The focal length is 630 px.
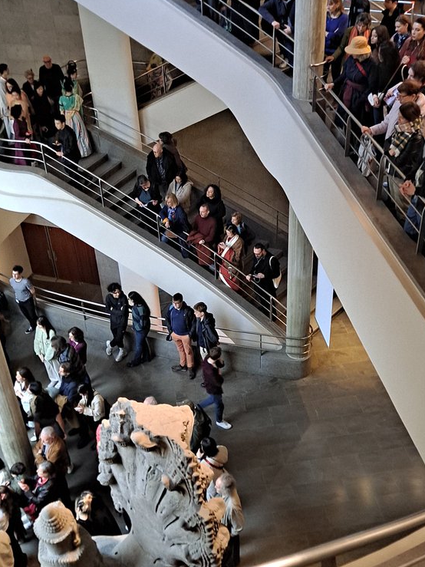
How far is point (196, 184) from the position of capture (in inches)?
460

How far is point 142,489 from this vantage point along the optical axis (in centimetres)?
367

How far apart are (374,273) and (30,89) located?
253 inches

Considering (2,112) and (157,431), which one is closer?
(157,431)

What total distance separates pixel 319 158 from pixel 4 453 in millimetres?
5286

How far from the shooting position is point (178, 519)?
3604mm

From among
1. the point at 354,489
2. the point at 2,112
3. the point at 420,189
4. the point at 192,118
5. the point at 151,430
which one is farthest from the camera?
the point at 192,118

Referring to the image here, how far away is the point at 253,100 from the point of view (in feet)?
24.9

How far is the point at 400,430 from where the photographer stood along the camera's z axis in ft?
26.7

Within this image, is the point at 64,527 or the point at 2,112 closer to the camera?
the point at 64,527

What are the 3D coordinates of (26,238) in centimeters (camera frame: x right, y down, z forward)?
(-427, -104, 1421)

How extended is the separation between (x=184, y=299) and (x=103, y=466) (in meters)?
5.75

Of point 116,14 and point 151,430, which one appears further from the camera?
point 116,14

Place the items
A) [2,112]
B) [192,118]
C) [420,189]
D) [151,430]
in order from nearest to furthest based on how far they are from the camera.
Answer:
[151,430], [420,189], [2,112], [192,118]

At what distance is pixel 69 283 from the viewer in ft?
47.7

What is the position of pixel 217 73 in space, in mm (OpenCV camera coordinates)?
(63, -2644, 7734)

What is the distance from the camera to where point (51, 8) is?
11058mm

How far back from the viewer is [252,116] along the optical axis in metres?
7.75

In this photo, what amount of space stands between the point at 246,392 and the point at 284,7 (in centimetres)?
507

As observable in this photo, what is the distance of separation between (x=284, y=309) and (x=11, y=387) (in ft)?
13.2

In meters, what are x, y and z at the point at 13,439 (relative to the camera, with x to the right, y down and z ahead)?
(-2.45, 1.91, 7.78)

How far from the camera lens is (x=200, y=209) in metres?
8.48

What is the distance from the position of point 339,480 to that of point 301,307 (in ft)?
7.85
